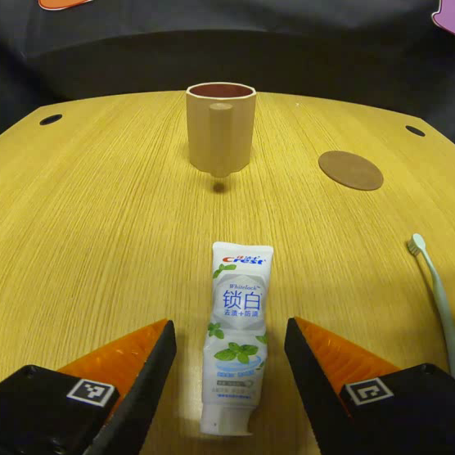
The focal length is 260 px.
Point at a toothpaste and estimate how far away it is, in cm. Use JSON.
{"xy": [236, 336], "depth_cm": 13.6}
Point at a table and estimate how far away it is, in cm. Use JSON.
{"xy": [56, 248], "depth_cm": 20.0}
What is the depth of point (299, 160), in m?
0.31
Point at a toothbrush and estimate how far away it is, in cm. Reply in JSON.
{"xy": [441, 302], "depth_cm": 17.2}
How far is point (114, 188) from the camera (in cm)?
26.2
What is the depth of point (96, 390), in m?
0.06
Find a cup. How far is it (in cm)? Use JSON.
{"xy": [220, 127], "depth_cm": 22.5}
